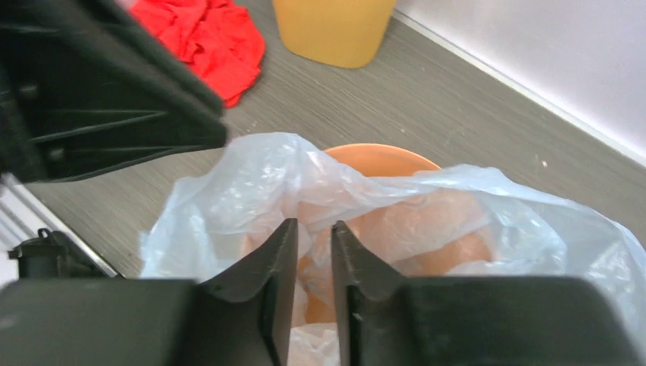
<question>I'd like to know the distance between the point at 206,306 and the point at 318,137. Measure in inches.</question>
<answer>Straight-line distance, the point at 206,306 to the point at 318,137: 22.5 in.</answer>
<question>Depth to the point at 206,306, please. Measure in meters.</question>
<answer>The estimated depth of the point at 206,306 from the camera is 0.037 m.</answer>
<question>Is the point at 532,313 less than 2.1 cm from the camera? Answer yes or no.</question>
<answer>no</answer>
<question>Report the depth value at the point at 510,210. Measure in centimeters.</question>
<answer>Relative to the camera, the point at 510,210 sits at a depth of 25.9 cm.</answer>
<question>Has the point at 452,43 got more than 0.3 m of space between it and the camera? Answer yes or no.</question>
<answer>yes</answer>
